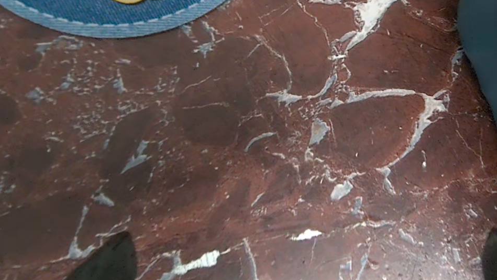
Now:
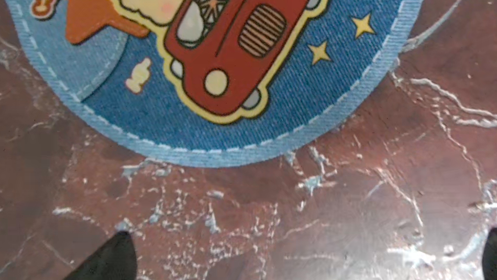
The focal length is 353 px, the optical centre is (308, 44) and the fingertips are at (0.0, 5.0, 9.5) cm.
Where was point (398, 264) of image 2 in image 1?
[275, 104]
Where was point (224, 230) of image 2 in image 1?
[130, 90]
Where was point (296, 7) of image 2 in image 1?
out of view
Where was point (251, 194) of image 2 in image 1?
[154, 59]
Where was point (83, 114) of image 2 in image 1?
out of view
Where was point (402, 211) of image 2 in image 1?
[275, 64]
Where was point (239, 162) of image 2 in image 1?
[144, 33]
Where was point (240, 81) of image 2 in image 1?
out of view
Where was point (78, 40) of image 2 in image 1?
out of view
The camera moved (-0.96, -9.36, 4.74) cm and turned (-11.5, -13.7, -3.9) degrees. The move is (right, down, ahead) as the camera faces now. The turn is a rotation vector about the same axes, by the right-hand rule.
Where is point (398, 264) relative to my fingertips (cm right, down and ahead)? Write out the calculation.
Match in image 1: (275, 104)
Lens distortion: small
Corrected for the turn = (275, 104) rotated by (11.5, 13.7, 3.9) degrees = (358, 33)
Shift in y = 33 - 264 = -231 px
Pixels from centre = 33 - 44 = -11 px
Depth = (focal length * move down - pixels from centre * move ahead) / shift = (353 * (-9.36) - (-11) * 4.74) / (-231) = (-3304.08 - (-52.14)) / (-231) = -3251.94 / (-231) = 14.1 cm
Right of the camera: about 3.6 cm
Down from the camera: about 8.3 cm
Offset = (right, down, depth) - fingertips = (3.6, 8.3, 14.1) - (0.0, 5.0, 9.5) = (3.6, 3.3, 4.6) cm
Between the fingers? no
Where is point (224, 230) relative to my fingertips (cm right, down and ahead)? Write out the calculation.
Match in image 1: (130, 90)
Lens distortion: small
Corrected for the turn = (130, 90) rotated by (11.5, 13.7, 3.9) degrees = (226, 9)
Shift in y = 9 - 230 = -221 px
Pixels from centre = 9 - 44 = -35 px
Depth = (focal length * move down - pixels from centre * move ahead) / shift = (353 * (-9.36) - (-35) * 4.74) / (-221) = (-3304.08 - (-165.9)) / (-221) = -3138.18 / (-221) = 14.2 cm
Right of the camera: about -3.4 cm
Down from the camera: about 7.0 cm
Offset = (right, down, depth) - fingertips = (-3.4, 7.0, 14.2) - (0.0, 5.0, 9.5) = (-3.4, 2.0, 4.7) cm
Between the fingers? no
